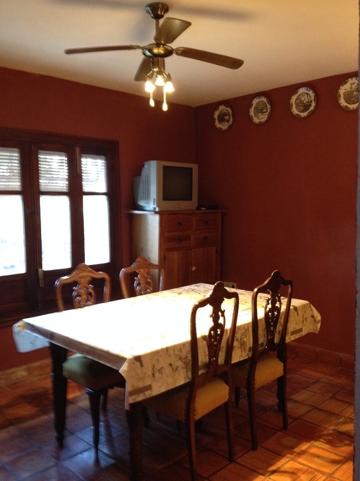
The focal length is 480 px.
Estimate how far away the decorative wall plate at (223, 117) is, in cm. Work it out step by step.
Edge pixels: (222, 104), (222, 130)
Real span ≈ 28.2 cm
Span in the image = 130 − 104 = 26 px
Depth = focal length × real span ÷ span in the image = 480 × 28.2 ÷ 26 = 520.6 cm
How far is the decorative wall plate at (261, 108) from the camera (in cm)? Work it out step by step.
Edge pixels: (260, 95), (260, 124)
Real span ≈ 28.5 cm
Span in the image = 124 − 95 = 29 px
Depth = focal length × real span ÷ span in the image = 480 × 28.5 ÷ 29 = 471.7 cm
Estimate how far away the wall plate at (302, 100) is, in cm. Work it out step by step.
Edge pixels: (303, 86), (302, 118)
Real span ≈ 28.8 cm
Span in the image = √((303 − 302)² + (118 − 86)²) = 32 px
Depth = focal length × real span ÷ span in the image = 480 × 28.8 ÷ 32 = 432.0 cm
